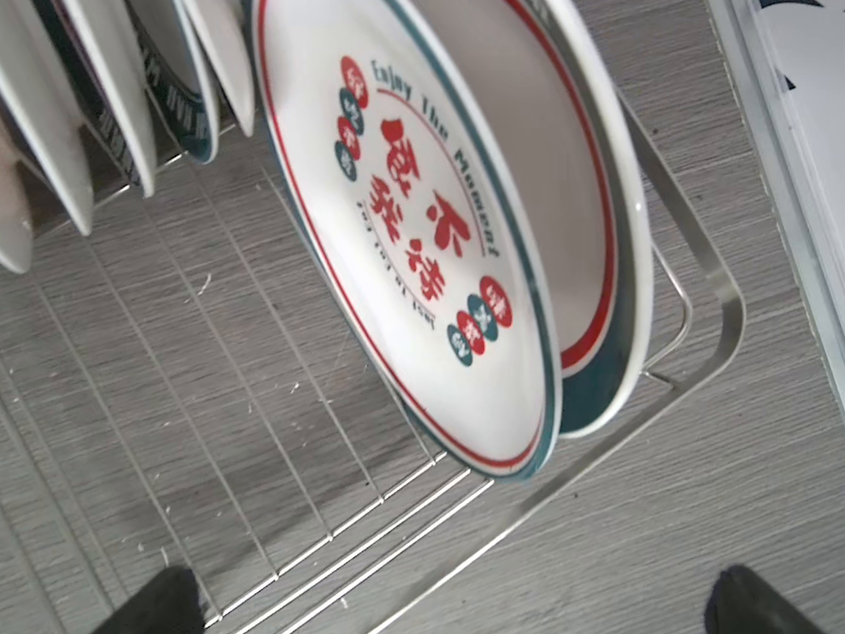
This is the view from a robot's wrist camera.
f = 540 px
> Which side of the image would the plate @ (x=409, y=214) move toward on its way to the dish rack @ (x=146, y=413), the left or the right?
left
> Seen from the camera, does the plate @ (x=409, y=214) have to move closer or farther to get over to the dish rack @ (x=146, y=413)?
farther
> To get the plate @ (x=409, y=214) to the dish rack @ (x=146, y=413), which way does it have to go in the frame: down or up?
down
